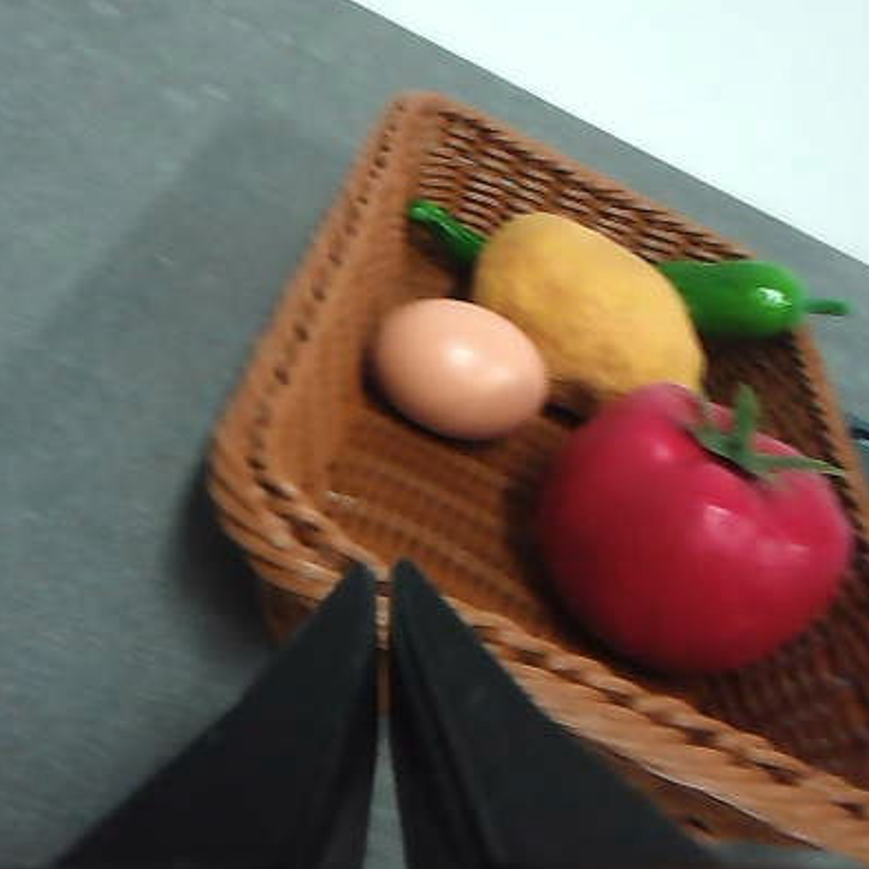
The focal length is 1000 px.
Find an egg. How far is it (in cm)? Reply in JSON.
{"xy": [461, 368], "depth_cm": 31.1}
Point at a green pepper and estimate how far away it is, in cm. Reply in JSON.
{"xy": [739, 295], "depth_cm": 39.7}
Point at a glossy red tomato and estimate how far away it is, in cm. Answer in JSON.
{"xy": [690, 531], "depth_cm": 25.2}
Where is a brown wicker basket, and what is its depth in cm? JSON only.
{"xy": [321, 461], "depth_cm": 29.0}
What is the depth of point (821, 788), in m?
0.213
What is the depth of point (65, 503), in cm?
26.0
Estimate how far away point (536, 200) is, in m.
0.440
